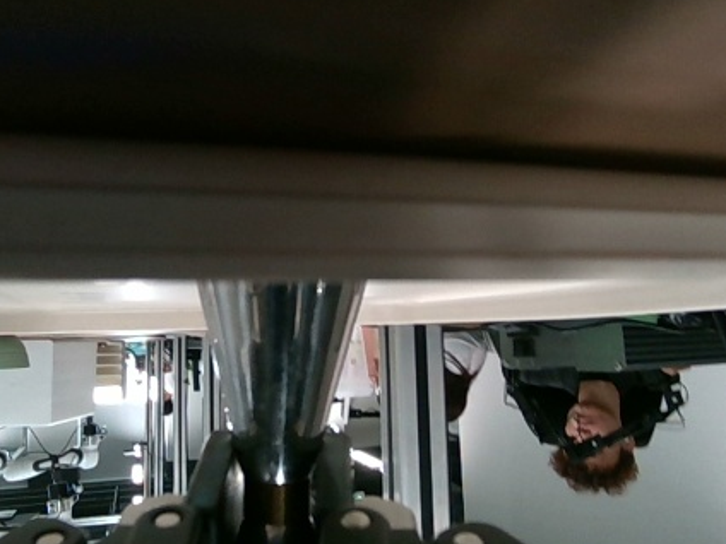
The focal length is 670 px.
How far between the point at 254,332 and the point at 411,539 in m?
0.047

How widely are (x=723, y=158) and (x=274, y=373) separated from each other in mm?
82

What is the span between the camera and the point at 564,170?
0.239 feet

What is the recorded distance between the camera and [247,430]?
13.1 centimetres

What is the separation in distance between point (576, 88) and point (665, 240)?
23 mm

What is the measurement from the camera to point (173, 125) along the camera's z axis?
0.194ft

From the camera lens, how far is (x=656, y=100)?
0.067 m

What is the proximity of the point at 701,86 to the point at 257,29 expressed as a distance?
0.044 m

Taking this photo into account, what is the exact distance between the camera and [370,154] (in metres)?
0.069

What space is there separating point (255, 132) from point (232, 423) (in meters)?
0.090

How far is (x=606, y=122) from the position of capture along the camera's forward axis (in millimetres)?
70

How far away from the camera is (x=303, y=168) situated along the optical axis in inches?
2.38

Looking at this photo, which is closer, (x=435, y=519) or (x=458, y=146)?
(x=458, y=146)

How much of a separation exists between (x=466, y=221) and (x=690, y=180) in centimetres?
3.1

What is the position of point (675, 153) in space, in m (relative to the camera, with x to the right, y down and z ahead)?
(0.036, -0.014, 0.079)

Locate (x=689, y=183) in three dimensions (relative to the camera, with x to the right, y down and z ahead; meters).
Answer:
(0.037, -0.010, 0.078)

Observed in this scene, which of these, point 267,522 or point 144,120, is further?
point 267,522

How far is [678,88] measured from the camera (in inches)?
2.57

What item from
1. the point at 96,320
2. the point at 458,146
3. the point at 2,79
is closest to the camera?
the point at 2,79

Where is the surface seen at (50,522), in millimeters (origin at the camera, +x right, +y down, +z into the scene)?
(-55, 44, 113)

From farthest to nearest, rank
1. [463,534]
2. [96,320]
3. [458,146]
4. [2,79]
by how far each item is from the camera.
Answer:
1. [96,320]
2. [463,534]
3. [458,146]
4. [2,79]

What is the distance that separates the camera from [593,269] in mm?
75
